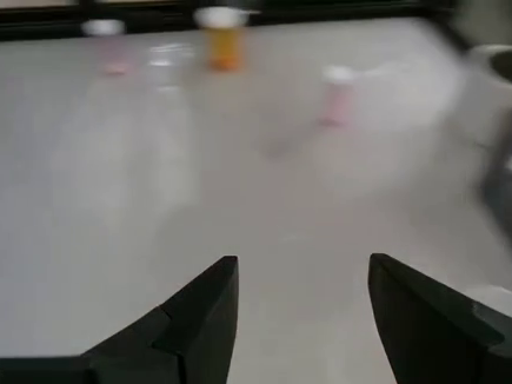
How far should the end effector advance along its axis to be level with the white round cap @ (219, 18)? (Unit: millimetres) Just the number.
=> 427
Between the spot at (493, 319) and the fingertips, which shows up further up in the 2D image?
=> the fingertips
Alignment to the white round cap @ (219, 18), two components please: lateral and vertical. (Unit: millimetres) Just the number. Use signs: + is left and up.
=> (80, 111)
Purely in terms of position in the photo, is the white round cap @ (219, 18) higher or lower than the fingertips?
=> higher
